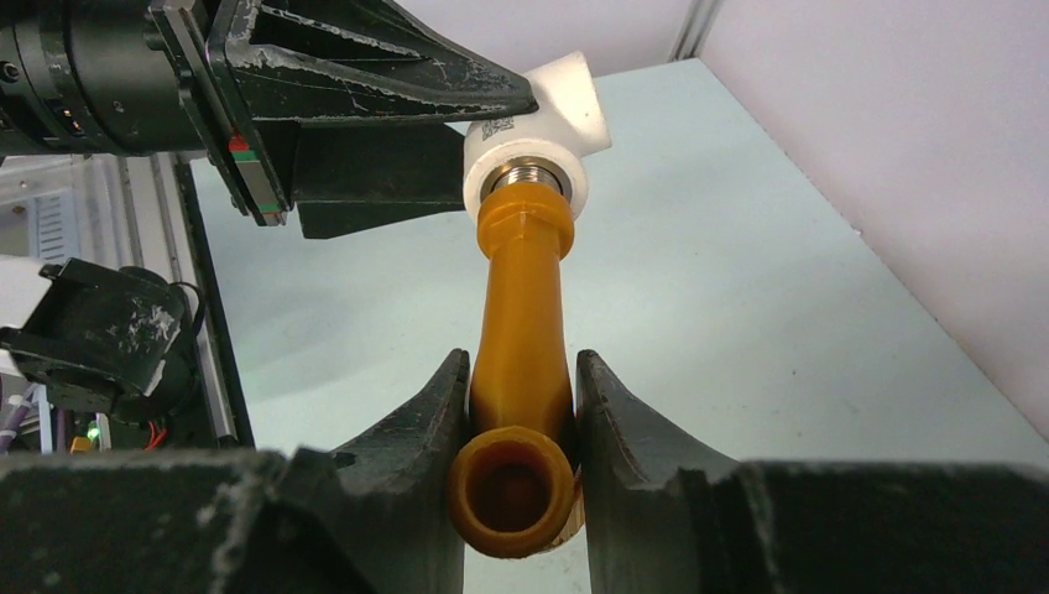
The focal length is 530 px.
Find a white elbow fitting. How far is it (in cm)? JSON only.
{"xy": [544, 139], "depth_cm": 15.7}
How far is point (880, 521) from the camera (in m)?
0.03
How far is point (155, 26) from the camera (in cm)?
13.7
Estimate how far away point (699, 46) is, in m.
0.82
